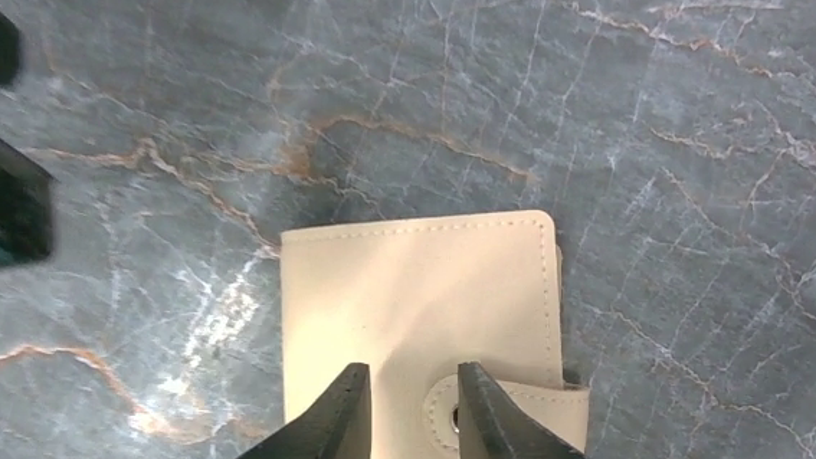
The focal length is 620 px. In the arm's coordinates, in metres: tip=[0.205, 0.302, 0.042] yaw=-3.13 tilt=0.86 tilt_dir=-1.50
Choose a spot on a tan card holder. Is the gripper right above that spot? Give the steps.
Tan card holder: at (420, 295)
Spot straight below the gripper: (423, 361)
Gap right in the picture ≈ -0.001 m
Gap up in the picture ≈ 0.019 m
Picture right, in the arm's axes = (cos(yaw), sin(yaw)) = (cos(-3.13), sin(-3.13)) = (-1.000, -0.012)
Picture up, in the arm's axes = (-sin(yaw), cos(yaw)) = (0.012, -1.000)
Move = gap right × picture right + gap up × picture up = -0.001 × (-1.000, -0.012) + 0.019 × (0.012, -1.000) = (0.001, -0.019) m
Target = tip + move = (0.205, 0.302) + (0.001, -0.019) = (0.206, 0.283) m
Distance to move = √(0.001² + (-0.019)²) = 0.019 m
Lined up (within 0.02 m)? 0.019 < 0.02, so yes
